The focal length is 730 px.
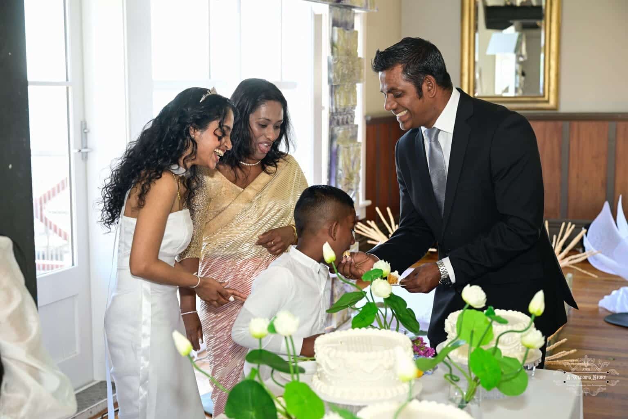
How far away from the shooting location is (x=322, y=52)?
516 centimetres

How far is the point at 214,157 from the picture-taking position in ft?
6.97

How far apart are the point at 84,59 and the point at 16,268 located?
1.89 meters

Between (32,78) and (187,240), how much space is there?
4.37 feet

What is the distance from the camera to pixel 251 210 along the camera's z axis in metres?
2.50

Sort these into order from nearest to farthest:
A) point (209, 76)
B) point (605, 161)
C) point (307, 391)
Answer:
point (307, 391) → point (209, 76) → point (605, 161)

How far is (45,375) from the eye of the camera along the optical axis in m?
1.52

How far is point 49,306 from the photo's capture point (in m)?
3.12

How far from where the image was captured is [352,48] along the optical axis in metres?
5.39

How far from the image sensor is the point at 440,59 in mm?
2145

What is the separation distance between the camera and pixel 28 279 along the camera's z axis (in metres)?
2.06

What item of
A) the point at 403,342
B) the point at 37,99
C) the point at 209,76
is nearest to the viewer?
the point at 403,342

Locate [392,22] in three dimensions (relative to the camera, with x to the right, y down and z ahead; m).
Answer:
(0.80, -1.90, 7.40)

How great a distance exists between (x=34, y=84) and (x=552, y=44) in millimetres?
5750

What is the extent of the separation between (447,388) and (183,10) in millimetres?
2828

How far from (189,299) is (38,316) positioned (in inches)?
33.2

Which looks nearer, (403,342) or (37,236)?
(403,342)

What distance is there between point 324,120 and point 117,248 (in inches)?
132

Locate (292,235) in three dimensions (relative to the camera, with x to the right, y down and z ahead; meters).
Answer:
(-0.07, 0.09, 2.52)

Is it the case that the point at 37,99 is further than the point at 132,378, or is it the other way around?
the point at 37,99

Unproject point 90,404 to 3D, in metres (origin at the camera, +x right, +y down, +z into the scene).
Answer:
(-0.98, 0.85, 3.17)

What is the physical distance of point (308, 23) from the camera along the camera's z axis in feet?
16.4
